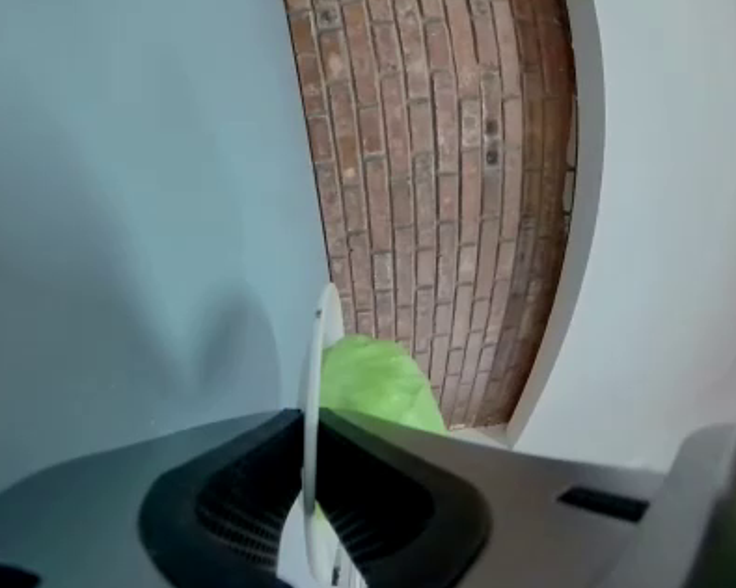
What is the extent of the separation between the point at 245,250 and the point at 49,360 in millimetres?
171

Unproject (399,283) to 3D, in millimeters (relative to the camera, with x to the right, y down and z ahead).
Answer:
(87, -28, 779)

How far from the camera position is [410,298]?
806 millimetres

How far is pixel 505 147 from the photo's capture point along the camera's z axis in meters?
0.62

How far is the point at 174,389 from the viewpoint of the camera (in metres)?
0.11

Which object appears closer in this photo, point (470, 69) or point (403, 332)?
point (470, 69)

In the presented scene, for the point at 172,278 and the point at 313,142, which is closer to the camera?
the point at 172,278

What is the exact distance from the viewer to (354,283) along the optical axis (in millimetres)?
765

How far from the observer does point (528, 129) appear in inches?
23.44

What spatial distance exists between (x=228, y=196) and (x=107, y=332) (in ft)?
0.46

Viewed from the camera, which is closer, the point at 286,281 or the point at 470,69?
the point at 286,281

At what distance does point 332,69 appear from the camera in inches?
19.52

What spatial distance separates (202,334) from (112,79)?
141mm

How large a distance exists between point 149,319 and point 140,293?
0.52 inches

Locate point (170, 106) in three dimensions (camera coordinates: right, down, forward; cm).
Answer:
(-10.2, -10.2, 10.7)

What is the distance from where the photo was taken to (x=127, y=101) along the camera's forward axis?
77 millimetres

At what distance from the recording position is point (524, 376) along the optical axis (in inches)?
39.89

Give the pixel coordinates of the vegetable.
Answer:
(384, 382)
